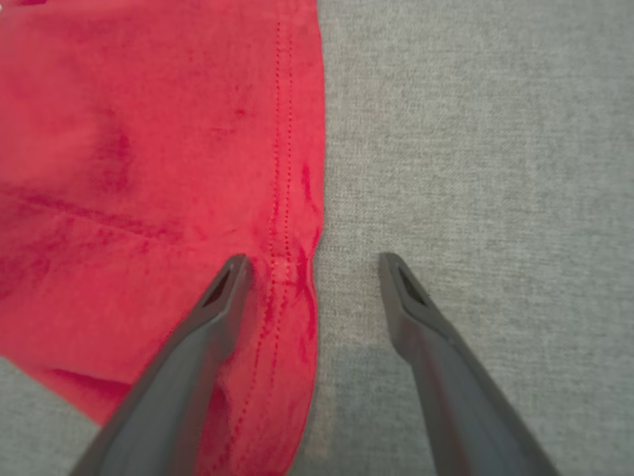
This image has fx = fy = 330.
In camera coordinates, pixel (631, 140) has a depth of 0.107 m.
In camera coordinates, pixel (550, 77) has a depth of 0.116 m.
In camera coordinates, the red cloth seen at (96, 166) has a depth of 0.115 m.
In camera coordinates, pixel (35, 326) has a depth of 0.106 m.
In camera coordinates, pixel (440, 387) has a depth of 0.068 m.
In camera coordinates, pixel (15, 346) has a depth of 0.105 m.
